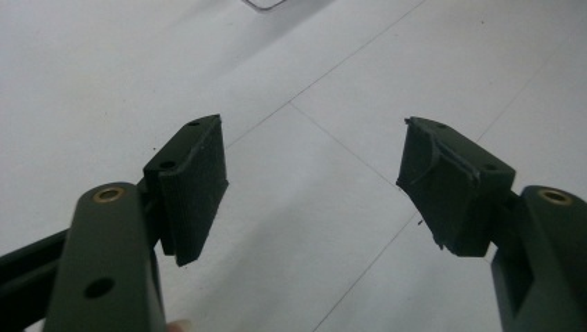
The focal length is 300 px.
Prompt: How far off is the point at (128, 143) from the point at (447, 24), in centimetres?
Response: 22.1 centimetres.

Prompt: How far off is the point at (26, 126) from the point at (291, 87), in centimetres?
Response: 15.2 centimetres.

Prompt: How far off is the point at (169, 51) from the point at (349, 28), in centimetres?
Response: 12.3 centimetres.

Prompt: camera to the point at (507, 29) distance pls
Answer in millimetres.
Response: 204 millimetres.

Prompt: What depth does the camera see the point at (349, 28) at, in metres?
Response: 0.207 metres.

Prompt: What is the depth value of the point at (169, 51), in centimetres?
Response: 19.8 centimetres.

